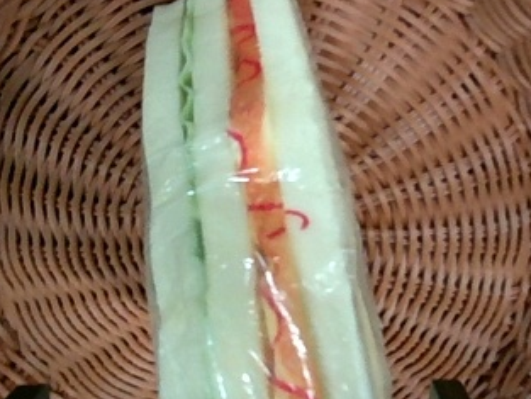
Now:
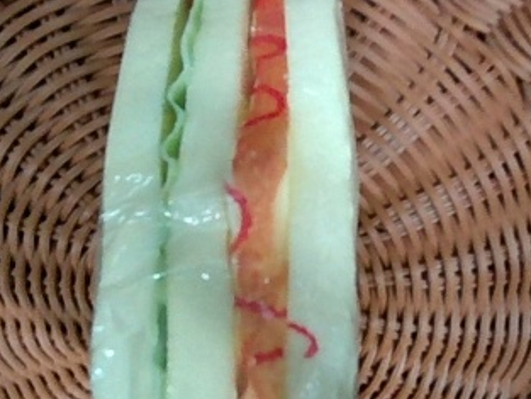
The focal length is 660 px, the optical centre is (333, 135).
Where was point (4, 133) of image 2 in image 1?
[67, 140]
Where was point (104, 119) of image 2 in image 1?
[141, 114]
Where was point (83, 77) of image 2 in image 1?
[119, 82]
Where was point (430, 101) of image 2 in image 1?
[390, 45]
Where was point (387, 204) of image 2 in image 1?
[376, 136]
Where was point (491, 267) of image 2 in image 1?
[472, 172]
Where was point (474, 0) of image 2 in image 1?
out of view
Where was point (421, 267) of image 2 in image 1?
[415, 182]
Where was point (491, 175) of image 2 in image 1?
[455, 96]
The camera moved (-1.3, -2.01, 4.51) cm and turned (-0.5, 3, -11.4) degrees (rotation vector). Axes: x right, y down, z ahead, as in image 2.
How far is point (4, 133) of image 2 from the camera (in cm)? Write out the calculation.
In image 1: (67, 140)
Lens distortion: small
Corrected for the turn = (67, 140) rotated by (0.5, -3, 11.4) degrees = (31, 77)
Parallax in y = 77 - 133 = -56 px
Pixels from centre = 77 - 135 = -58 px
Depth = (focal length × move down - pixels from centre × move ahead) / parallax = (660 × (-2.01) - (-58) × 4.51) / (-56) = (-1326.6 - (-261.58)) / (-56) = -1065.02 / (-56) = 19.0 cm
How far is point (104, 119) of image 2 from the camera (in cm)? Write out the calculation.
In image 1: (141, 114)
Lens distortion: small
Corrected for the turn = (141, 114) rotated by (0.5, -3, 11.4) degrees = (112, 66)
Parallax in y = 66 - 119 = -53 px
Pixels from centre = 66 - 135 = -69 px
Depth = (focal length × move down - pixels from centre × move ahead) / parallax = (660 × (-2.01) - (-69) × 4.51) / (-53) = (-1326.6 - (-311.19)) / (-53) = -1015.41 / (-53) = 19.2 cm
